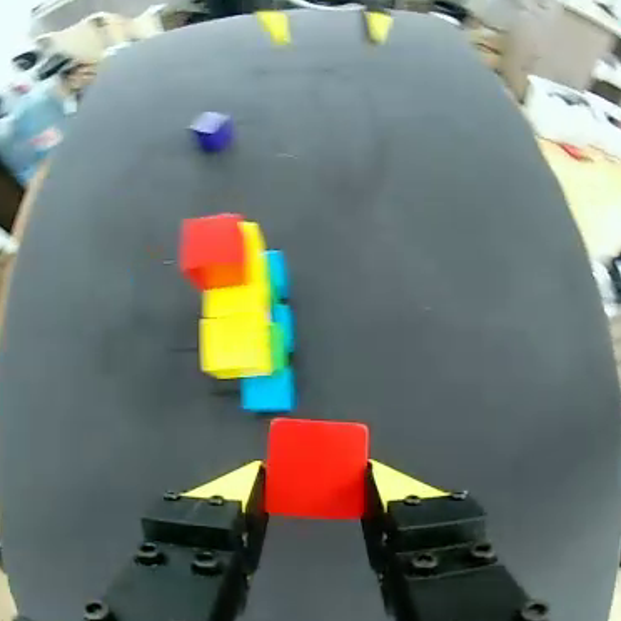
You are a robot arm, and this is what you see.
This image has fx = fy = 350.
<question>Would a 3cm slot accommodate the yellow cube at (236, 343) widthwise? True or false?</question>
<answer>false</answer>
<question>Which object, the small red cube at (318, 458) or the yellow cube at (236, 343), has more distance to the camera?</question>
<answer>the yellow cube</answer>
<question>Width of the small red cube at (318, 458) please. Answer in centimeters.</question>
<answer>~3.0cm</answer>
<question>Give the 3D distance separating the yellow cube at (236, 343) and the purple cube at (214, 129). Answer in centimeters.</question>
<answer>~25.7cm</answer>
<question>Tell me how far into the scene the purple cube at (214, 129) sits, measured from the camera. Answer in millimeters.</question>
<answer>~313mm</answer>
